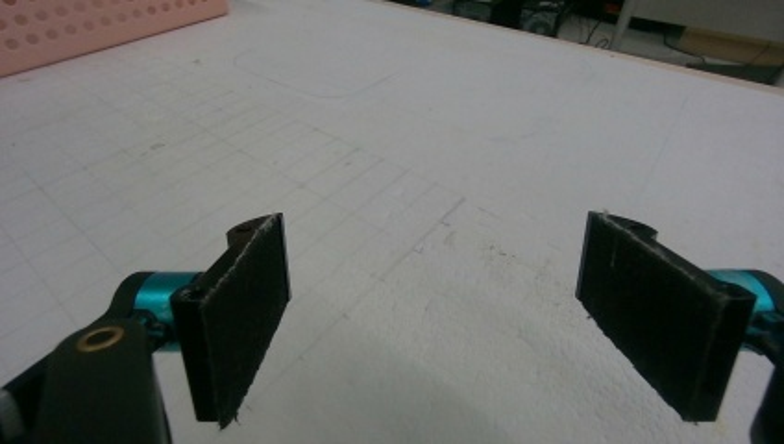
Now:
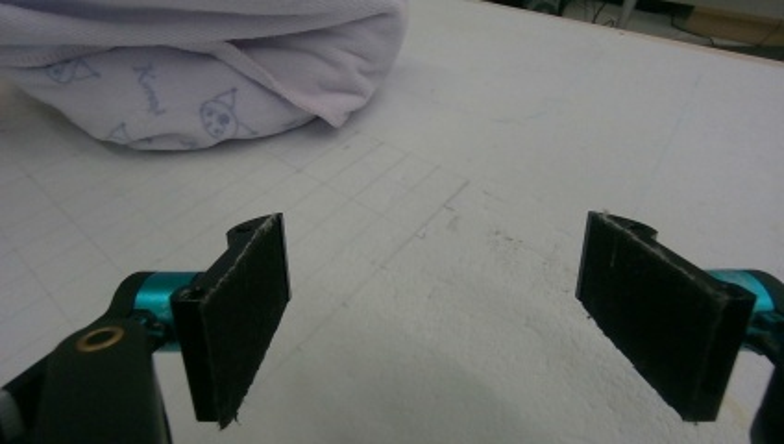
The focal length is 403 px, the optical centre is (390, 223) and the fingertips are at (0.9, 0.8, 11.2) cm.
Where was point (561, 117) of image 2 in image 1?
[553, 136]
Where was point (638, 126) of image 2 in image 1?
[627, 146]
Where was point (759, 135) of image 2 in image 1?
[741, 156]
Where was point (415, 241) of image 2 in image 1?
[412, 255]
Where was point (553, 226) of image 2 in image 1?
[545, 242]
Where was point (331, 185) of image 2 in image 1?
[333, 200]
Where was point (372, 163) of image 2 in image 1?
[372, 180]
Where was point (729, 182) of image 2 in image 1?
[713, 200]
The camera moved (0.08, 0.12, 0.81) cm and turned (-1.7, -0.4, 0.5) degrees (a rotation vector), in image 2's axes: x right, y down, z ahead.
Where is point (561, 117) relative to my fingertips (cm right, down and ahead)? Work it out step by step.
Match in image 1: (553, 136)
Lens distortion: small
With the camera's turn undone = (553, 136) rotated by (1.7, 0.4, -0.5) degrees = (557, 122)
Parallax in y = 122 - 117 = 5 px, too small to triangulate
Depth by eye ~ 25.5 cm
Right of the camera = (x - centre x) * depth / focal length = (561 - 390) * 25.5 / 403 = 10.8 cm
Down from the camera = (y - centre y) * depth / focal length = (117 - 223) * 25.5 / 403 = -6.7 cm
Offset = (right, down, depth) - fingertips = (10.8, -6.7, 25.5) - (0.9, 0.8, 11.2) = (9.9, -7.5, 14.3) cm
Would the fingertips close on that exact spot? no
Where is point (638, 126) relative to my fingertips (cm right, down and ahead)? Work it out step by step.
Match in image 1: (627, 146)
Lens distortion: small
With the camera's turn undone = (627, 146) rotated by (1.7, 0.4, -0.5) degrees = (632, 131)
Parallax in x = 632 - 638 = -6 px, too small to triangulate
Depth by eye ~ 24.5 cm
Right of the camera ~ 15.3 cm
Down from the camera ~ -5.9 cm
Offset = (right, down, depth) - fingertips = (15.3, -5.9, 24.5) - (0.9, 0.8, 11.2) = (14.4, -6.7, 13.3) cm
Would the fingertips close on that exact spot? no
